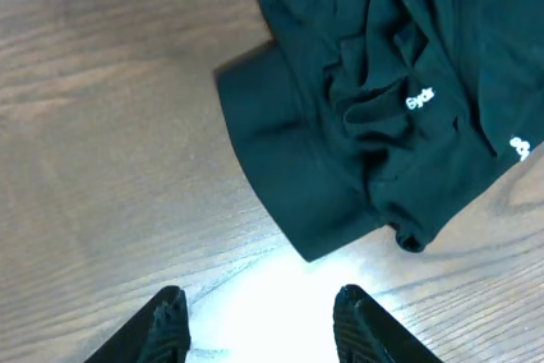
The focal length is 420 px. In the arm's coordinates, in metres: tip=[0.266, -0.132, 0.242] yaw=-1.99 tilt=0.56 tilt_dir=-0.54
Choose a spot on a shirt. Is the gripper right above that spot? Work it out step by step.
Shirt: at (427, 96)
Going straight down, the gripper lands at: (237, 230)
Gap right in the image: about 0.146 m
Gap up in the image: about 0.108 m
Image right, in the arm's axes = (cos(yaw), sin(yaw)) = (cos(-1.99), sin(-1.99)) = (-0.407, -0.913)
Image up, in the arm's axes = (-sin(yaw), cos(yaw)) = (0.913, -0.407)
Move = gap right * image right + gap up * image up = 0.146 * (-0.407, -0.913) + 0.108 * (0.913, -0.407) = (0.039, -0.177) m
Goal = tip + move = (0.266, -0.132) + (0.039, -0.177) = (0.305, -0.309) m
Distance to move = sqrt(0.039^2 + (-0.177)^2) = 0.181 m
Lined up (within 0.02 m)? 0.181 >= 0.02, so no
